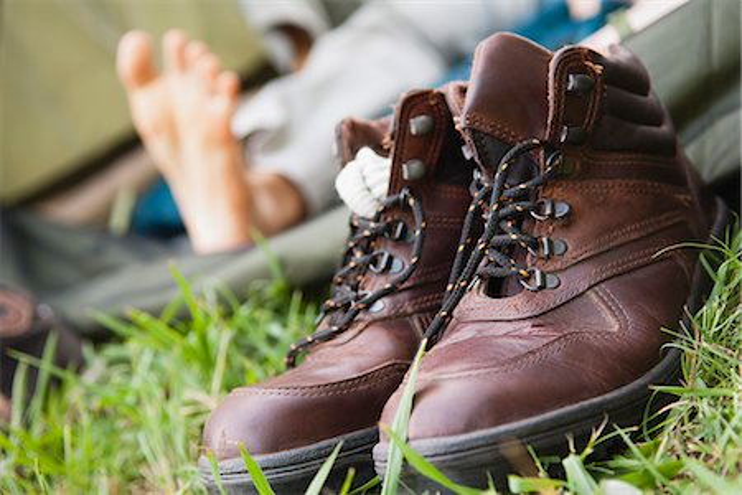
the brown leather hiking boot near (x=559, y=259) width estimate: 98 millimetres.
